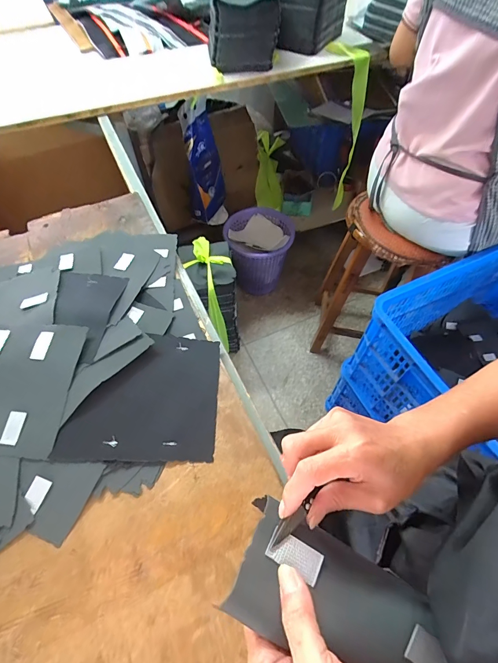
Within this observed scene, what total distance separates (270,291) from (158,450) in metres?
1.175

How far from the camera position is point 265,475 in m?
0.380

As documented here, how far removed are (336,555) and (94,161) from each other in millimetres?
1206

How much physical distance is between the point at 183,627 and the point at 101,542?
0.373ft

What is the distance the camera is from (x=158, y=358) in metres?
0.439

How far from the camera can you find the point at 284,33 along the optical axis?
1086 millimetres

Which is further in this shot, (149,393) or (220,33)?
(220,33)

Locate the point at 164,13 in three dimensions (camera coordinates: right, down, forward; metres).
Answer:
(-0.353, -1.333, 1.382)

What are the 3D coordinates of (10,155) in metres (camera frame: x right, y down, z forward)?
(-0.703, -0.520, 0.973)

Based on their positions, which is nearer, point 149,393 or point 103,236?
point 149,393

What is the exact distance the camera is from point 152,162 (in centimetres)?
145.8

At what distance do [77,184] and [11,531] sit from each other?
42.05 inches

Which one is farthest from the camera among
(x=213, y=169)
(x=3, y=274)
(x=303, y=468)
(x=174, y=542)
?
(x=213, y=169)

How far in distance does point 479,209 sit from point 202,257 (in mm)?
739

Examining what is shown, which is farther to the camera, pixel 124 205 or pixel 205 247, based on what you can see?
pixel 205 247

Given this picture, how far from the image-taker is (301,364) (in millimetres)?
1331

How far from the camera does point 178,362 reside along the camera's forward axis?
17.50 inches

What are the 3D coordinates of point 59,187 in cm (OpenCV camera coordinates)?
(-61.9, -47.3, 107.9)

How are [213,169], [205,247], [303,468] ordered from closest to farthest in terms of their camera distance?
[303,468], [205,247], [213,169]

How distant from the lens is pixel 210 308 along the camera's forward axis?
1.098m

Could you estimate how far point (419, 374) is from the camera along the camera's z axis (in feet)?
2.105

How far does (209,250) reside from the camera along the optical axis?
3.587 feet

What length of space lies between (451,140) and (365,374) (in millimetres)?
533
